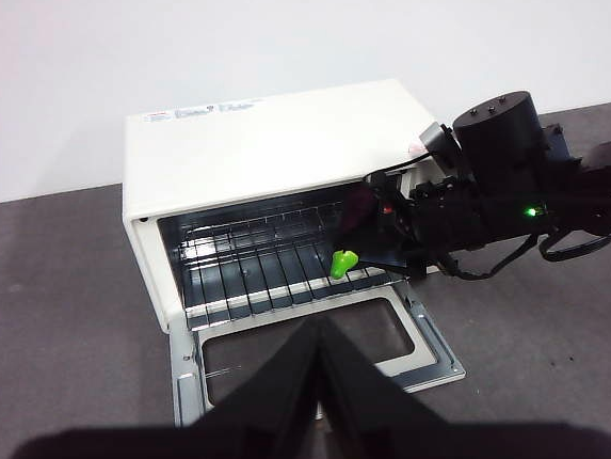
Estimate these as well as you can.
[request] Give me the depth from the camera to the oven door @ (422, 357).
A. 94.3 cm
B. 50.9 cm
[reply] B.
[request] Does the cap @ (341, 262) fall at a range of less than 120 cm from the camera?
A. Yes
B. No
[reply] A.
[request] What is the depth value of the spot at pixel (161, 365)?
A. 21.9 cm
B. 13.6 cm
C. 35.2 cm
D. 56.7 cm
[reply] D.
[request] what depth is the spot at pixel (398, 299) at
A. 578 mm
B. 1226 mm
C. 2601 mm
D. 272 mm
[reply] A.
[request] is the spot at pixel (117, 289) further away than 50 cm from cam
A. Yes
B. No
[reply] A.
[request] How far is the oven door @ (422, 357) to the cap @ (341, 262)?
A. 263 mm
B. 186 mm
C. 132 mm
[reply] C.
